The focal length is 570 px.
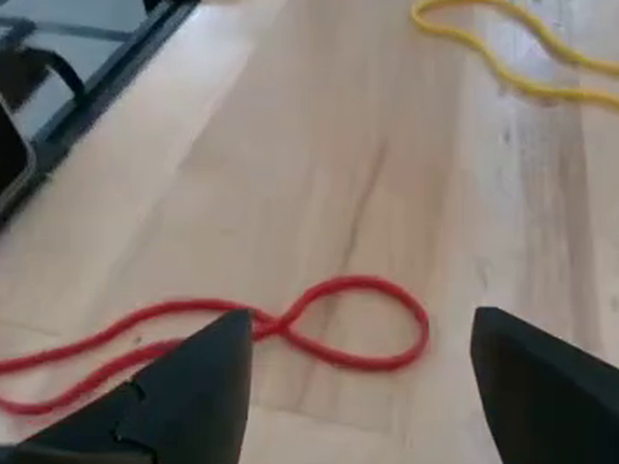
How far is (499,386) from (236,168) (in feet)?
0.434

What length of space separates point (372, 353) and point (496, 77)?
0.479 feet

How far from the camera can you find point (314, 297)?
0.162m

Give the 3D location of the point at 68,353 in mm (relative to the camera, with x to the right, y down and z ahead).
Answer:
(-65, 33, 151)

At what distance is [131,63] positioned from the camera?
25.4cm

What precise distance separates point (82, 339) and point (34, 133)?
0.104 metres

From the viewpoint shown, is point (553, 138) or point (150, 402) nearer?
point (150, 402)

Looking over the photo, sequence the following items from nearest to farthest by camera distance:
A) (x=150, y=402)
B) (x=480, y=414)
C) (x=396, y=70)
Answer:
(x=150, y=402)
(x=480, y=414)
(x=396, y=70)

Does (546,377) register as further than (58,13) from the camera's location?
No

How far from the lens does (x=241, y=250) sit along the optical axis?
176mm

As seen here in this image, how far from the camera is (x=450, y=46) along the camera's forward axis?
25.6 cm

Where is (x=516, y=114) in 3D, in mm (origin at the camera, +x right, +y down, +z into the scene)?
(81, -46, 220)

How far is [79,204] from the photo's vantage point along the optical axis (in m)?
0.191

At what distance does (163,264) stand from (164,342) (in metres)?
0.029

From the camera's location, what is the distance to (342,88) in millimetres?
235

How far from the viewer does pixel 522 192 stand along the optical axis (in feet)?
0.623

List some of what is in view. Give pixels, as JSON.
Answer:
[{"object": "yellow band", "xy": [583, 65]}]

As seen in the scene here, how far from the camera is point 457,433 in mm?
134
